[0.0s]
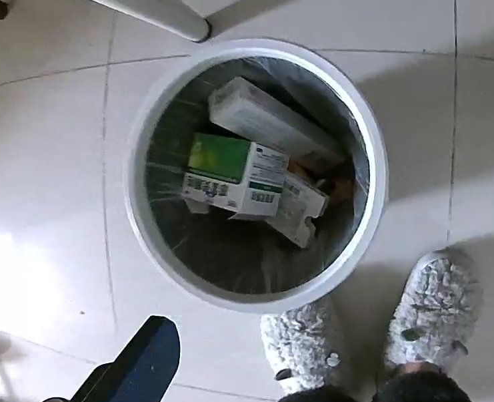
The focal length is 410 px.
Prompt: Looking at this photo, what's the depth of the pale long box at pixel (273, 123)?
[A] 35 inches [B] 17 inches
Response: [B]

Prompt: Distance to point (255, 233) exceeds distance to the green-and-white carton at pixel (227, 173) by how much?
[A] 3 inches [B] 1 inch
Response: [A]

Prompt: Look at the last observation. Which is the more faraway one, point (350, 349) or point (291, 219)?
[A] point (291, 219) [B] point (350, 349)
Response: [B]

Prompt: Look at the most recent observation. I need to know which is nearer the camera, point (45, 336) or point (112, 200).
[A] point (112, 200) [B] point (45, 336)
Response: [A]

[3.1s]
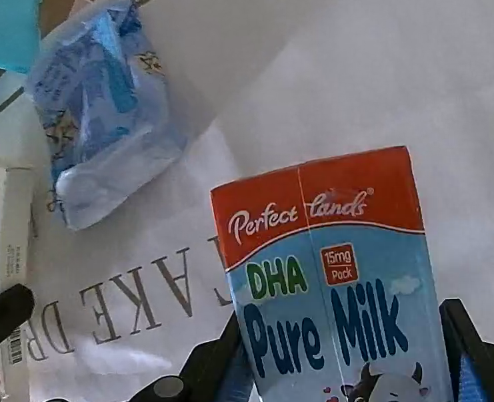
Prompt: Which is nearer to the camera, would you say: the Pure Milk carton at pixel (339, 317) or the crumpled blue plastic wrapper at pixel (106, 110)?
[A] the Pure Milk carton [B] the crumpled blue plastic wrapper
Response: [A]

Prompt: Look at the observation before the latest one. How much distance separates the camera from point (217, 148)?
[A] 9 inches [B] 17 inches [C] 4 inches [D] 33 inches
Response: [B]

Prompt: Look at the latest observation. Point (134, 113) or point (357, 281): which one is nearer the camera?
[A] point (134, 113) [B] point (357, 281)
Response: [B]

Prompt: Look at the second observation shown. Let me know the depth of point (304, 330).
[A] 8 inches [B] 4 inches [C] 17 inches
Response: [B]

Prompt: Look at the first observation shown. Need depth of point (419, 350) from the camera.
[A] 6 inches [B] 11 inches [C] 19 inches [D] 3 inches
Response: [C]

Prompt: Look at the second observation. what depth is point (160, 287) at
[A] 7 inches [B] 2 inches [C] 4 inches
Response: [A]

